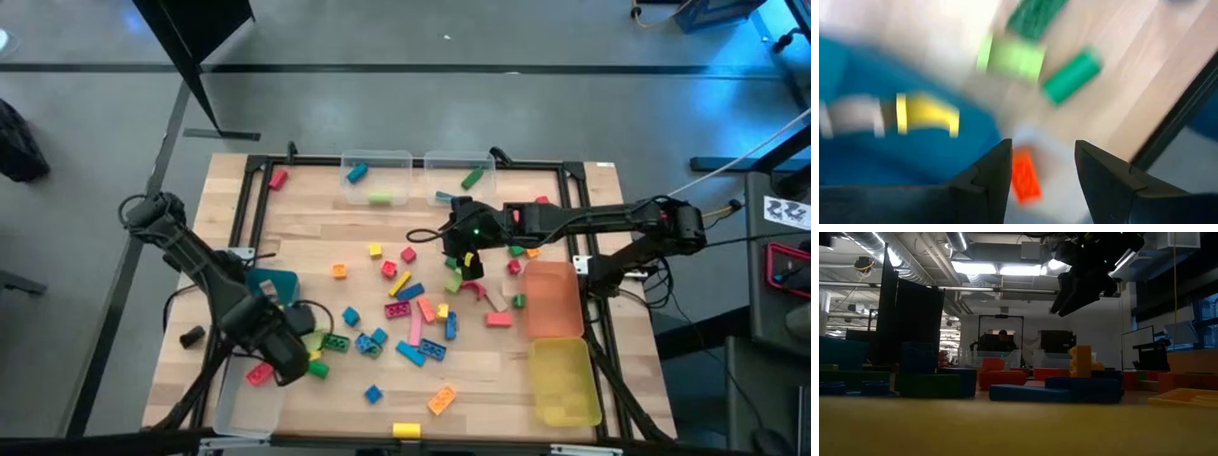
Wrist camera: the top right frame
- What does the green cylinder seen at 1072,76 measure across in inches? Roughly is fine. Number only.
= 1
- From where this photo was taken, how far away is the red-orange brick seen at 1026,177 in inches? Roughly is fine. Number only.
= 10
